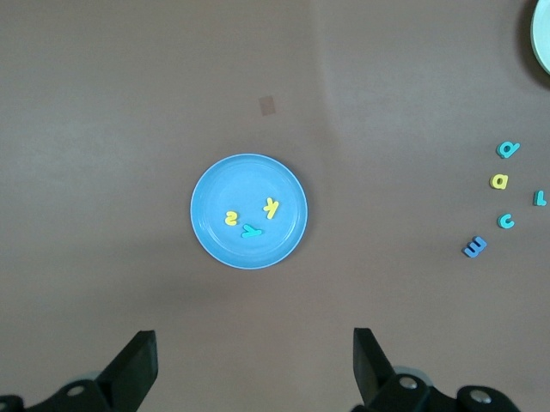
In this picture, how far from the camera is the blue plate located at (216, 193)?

22.6 inches

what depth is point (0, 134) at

22.5 inches

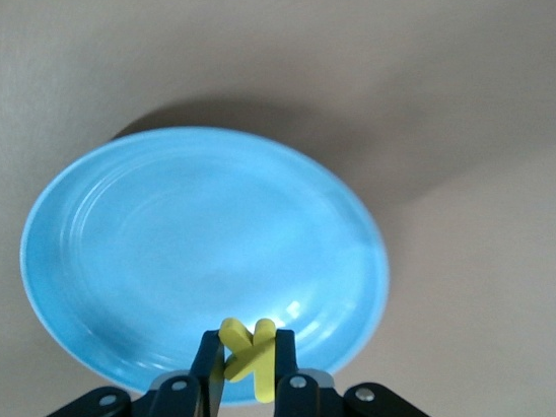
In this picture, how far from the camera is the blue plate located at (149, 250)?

8.9 inches

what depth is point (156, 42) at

6.9 inches

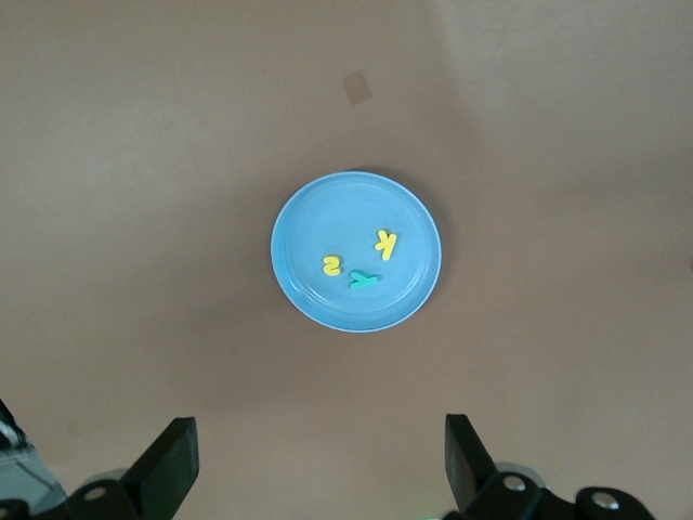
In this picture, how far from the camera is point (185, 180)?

19.6 inches

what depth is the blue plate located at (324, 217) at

19.2 inches

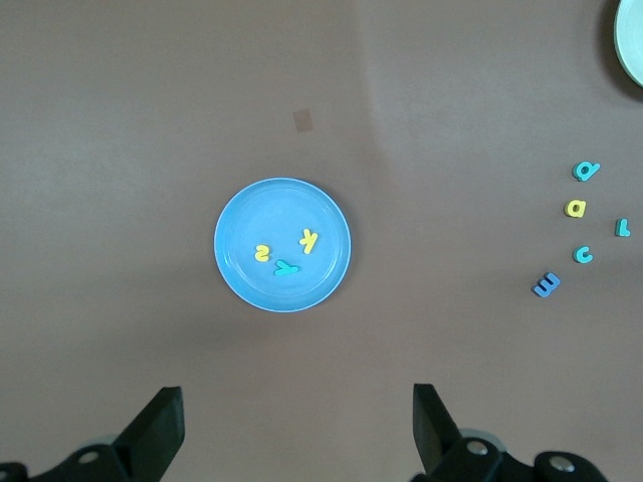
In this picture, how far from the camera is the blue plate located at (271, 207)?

22.5 inches

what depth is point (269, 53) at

21.3 inches

